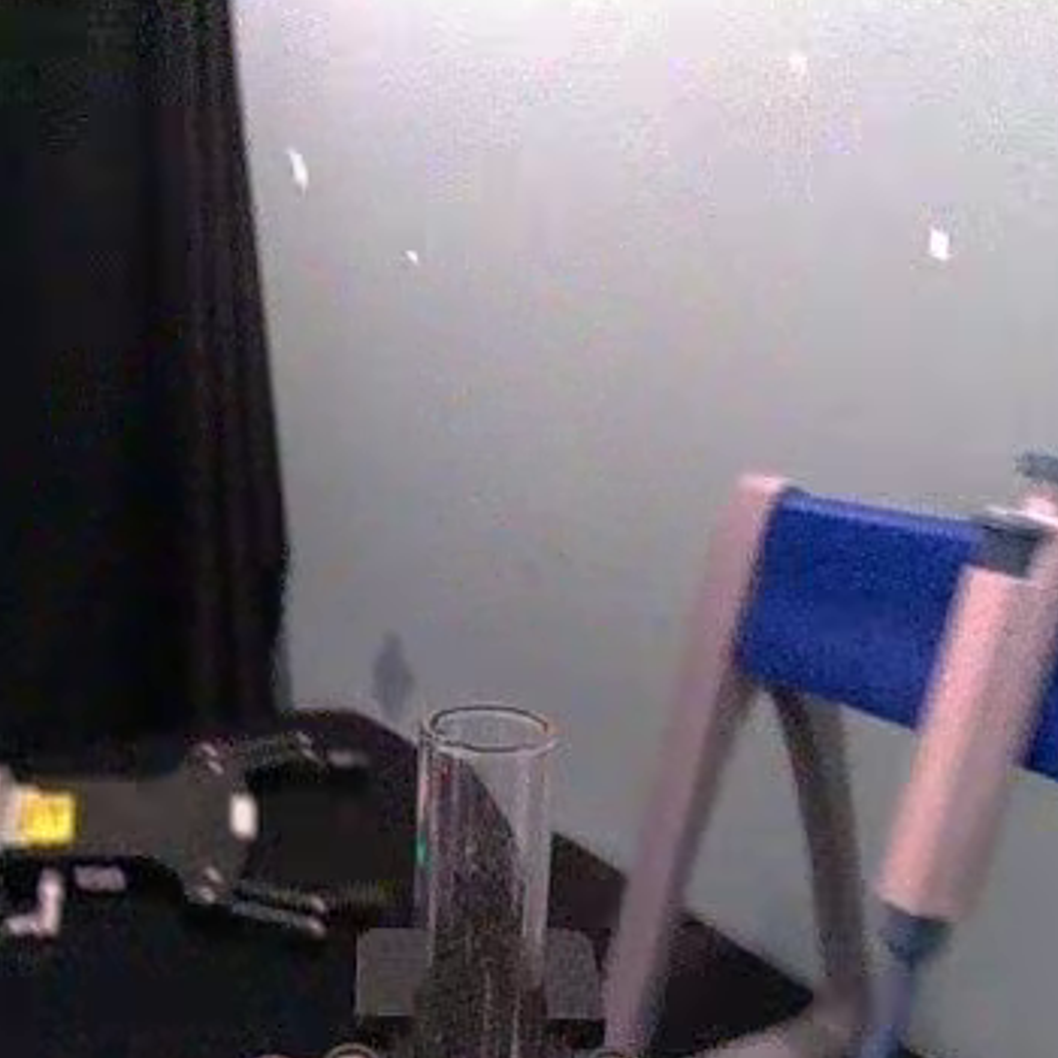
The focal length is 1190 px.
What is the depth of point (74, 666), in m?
1.08
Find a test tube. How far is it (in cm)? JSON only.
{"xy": [482, 754], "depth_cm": 13.8}
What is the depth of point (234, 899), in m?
0.45
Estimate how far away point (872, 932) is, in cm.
55.5
